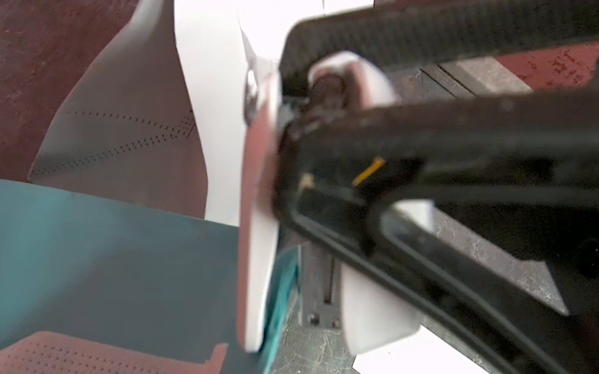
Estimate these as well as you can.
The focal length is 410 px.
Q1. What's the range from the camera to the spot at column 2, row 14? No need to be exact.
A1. approx. 36 centimeters

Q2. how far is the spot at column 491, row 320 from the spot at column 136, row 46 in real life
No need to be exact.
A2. approx. 16 centimeters

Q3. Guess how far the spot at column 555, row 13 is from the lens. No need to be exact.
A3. approx. 7 centimeters

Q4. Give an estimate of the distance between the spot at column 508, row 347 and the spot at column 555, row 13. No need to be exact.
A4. approx. 5 centimeters

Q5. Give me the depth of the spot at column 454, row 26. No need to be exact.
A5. approx. 7 centimeters

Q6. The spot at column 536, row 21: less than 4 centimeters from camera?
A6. nope

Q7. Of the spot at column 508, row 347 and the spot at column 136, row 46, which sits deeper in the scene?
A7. the spot at column 136, row 46

